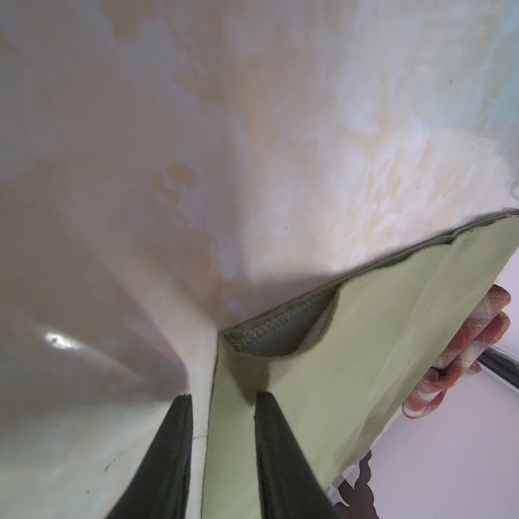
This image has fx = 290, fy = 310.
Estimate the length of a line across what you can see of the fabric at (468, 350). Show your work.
True size: about 28.9 cm
Edges: (418, 417), (510, 296)
Size in the image = sqrt((510 - 418)^2 + (417 - 296)^2) = 152 px
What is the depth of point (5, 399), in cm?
6.4
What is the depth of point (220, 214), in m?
0.07
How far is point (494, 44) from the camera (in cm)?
11.4
